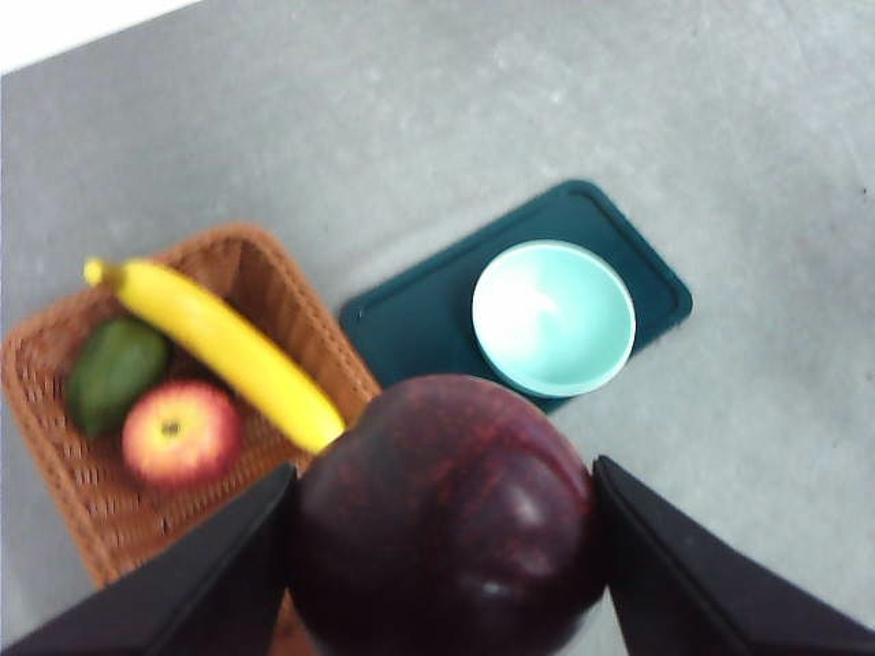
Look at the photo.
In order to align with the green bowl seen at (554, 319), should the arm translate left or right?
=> right
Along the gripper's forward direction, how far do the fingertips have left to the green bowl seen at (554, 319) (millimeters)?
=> 372
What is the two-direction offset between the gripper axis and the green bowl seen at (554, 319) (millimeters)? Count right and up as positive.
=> [86, -99]
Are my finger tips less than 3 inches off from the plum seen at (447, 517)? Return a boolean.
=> true
